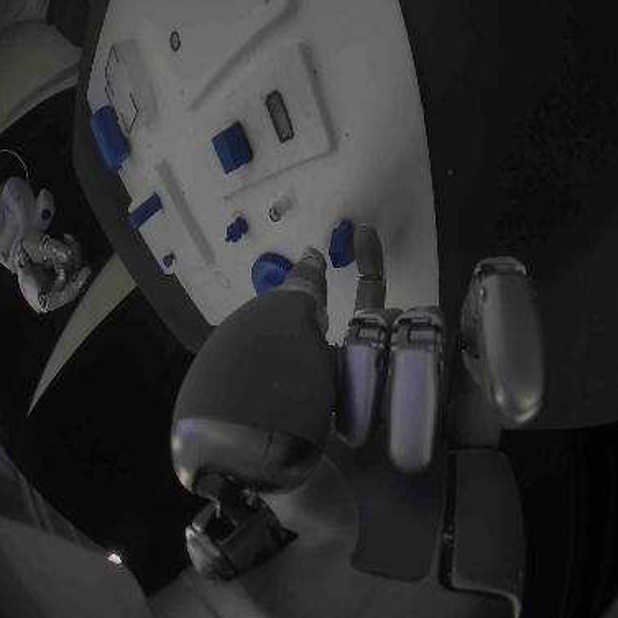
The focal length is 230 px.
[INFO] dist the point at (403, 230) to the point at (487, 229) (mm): 55
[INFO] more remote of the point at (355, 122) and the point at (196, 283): point at (196, 283)
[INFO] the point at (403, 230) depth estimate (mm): 130
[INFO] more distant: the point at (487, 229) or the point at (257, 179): point at (257, 179)
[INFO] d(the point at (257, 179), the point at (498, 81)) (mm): 156
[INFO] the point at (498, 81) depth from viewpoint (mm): 58
